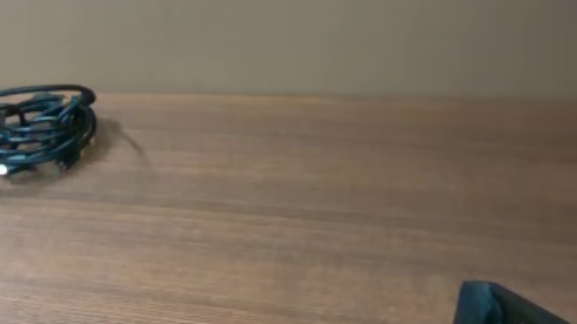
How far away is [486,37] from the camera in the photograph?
1.951 feet

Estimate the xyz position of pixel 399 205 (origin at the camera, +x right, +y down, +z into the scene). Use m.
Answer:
(0.086, 0.033, 0.449)

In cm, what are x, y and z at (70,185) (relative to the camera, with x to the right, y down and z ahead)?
(-19.5, 2.2, 46.5)

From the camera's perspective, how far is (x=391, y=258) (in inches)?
15.53

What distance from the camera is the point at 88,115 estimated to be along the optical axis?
515 mm

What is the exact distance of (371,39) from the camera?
0.600 meters

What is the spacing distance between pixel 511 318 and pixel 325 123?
483mm

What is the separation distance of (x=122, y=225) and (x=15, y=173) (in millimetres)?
143

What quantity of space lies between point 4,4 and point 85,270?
401mm

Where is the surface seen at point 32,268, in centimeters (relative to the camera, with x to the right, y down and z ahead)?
(-18.3, 7.7, 37.2)

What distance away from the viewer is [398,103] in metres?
0.613

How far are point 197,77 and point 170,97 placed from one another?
0.040 meters

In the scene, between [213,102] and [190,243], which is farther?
[213,102]

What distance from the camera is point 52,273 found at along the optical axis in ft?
1.212

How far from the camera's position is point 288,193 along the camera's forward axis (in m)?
0.460

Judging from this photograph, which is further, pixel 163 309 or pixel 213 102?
pixel 213 102

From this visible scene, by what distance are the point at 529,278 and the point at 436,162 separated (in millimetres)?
147

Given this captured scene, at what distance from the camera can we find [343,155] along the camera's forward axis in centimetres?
51.5

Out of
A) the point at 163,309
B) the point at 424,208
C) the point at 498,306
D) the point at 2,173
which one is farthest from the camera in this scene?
the point at 2,173

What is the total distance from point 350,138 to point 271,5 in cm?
17.2

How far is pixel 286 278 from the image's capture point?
0.374 meters

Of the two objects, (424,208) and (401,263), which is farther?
(424,208)

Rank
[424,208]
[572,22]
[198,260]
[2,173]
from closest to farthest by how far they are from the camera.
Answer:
[198,260] < [424,208] < [2,173] < [572,22]
